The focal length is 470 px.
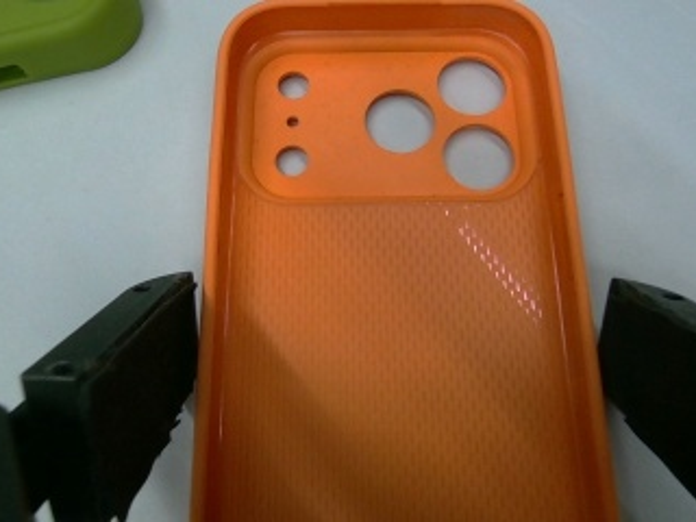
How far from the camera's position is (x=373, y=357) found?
87mm

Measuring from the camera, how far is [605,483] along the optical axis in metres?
0.078

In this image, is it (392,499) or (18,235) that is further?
(18,235)

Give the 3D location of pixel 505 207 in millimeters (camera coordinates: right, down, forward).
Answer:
(31, -11, 94)

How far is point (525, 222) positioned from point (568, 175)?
1.2 cm

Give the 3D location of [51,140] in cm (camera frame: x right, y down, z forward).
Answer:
(-7.3, -3.0, 11.5)

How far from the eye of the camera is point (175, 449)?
8.5 centimetres

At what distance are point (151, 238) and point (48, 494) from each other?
0.063 m

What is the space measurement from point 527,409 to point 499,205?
0.039m

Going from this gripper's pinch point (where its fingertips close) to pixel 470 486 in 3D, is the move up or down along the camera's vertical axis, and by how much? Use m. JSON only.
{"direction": "down", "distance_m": 0.033}

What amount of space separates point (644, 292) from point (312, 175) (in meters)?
0.063

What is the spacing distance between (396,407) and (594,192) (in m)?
0.068

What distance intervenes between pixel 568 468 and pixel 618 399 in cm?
1.5

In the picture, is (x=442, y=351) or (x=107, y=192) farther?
(x=107, y=192)

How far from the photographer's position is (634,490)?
9.0 centimetres

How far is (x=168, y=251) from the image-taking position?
0.350ft

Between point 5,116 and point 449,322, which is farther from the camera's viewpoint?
point 5,116

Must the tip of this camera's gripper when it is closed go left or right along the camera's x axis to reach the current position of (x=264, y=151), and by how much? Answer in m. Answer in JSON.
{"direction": "left", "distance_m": 0.027}

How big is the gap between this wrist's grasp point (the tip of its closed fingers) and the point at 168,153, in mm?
62

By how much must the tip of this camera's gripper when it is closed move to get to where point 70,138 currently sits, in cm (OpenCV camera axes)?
(-7.7, -3.7, 0.3)

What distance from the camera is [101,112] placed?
0.117 meters

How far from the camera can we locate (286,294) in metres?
0.090

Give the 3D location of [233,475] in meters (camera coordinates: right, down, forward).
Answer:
(-0.020, 0.037, 0.082)

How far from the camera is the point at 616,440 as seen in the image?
0.084m

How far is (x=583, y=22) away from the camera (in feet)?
0.399
